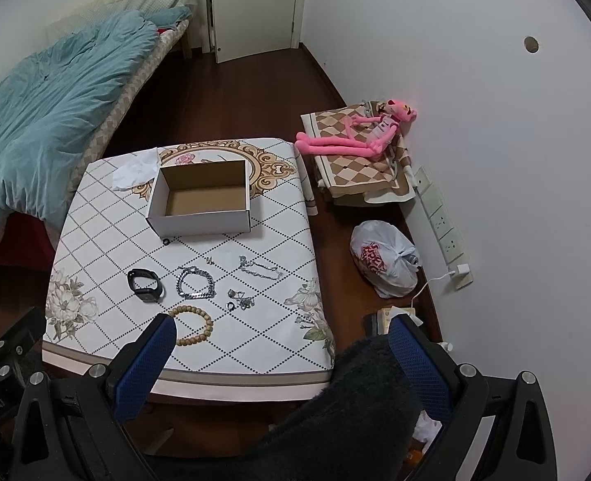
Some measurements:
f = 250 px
<question>Could you estimate how far the wall power strip at (x=443, y=223) is from the camera?</question>
<answer>about 29.4 in</answer>
<question>Estimate depth: the pink plush toy at (x=385, y=129).</question>
<answer>about 33.3 in</answer>
<question>distance from camera to the crumpled white tissue at (x=135, y=173)?</question>
<answer>about 19.5 in</answer>
<question>Say which is nearer to the lens: the black watch at (x=146, y=284) or the patterned table at (x=285, y=219).</question>
<answer>the black watch</answer>
<question>What's the depth of the pendant at (x=240, y=299) in this frame?</question>
<answer>about 15.9 in</answer>
<question>Pick the nearer of the point at (x=258, y=173) and the point at (x=189, y=216).</question>
<answer>the point at (x=189, y=216)</answer>
<question>In this picture, how far from the camera is the plastic bag at (x=385, y=260)?</question>
<answer>about 30.2 in</answer>
<question>If I'm looking through this camera, how far away is the point at (x=176, y=87)?</question>
<answer>about 58.1 in</answer>
